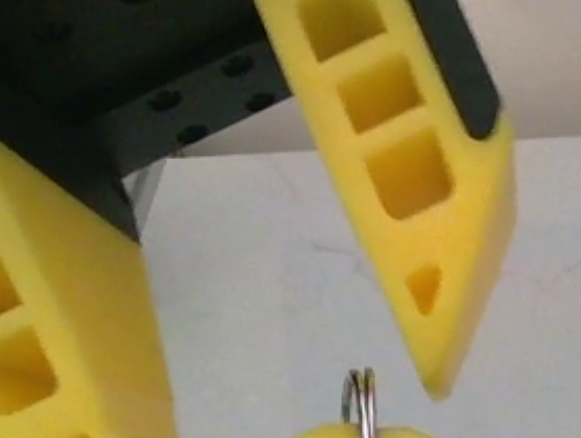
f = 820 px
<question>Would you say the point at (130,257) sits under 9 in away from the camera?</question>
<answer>Yep.</answer>
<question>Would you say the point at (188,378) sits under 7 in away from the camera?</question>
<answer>Nope.</answer>
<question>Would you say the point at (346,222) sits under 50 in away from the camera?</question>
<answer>Yep.</answer>
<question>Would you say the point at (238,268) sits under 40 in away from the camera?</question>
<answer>Yep.</answer>
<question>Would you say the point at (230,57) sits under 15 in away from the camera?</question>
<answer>Yep.</answer>
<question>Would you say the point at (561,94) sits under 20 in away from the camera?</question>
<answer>Nope.</answer>
